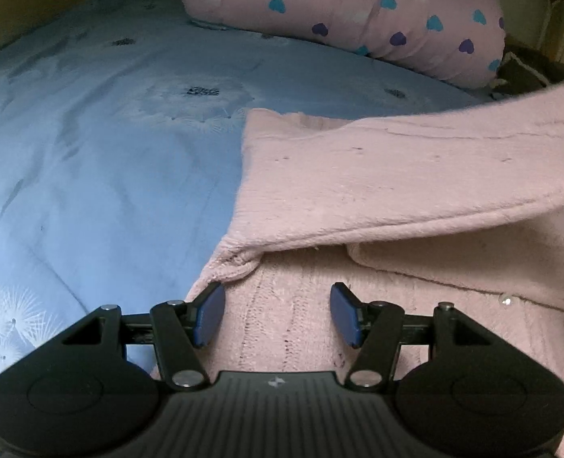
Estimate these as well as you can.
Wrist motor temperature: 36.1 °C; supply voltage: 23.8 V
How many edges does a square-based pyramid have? A square-based pyramid has eight edges.
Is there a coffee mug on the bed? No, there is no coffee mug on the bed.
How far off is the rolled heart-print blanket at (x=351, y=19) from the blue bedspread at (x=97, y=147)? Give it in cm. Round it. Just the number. 62
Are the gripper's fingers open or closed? They are open.
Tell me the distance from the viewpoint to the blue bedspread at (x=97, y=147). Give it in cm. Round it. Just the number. 25
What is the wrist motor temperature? The wrist motor temperature is 36.1 °C.
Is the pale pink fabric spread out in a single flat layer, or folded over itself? Folded over itself.
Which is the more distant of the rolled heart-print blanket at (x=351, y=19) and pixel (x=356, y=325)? rolled heart-print blanket at (x=351, y=19)
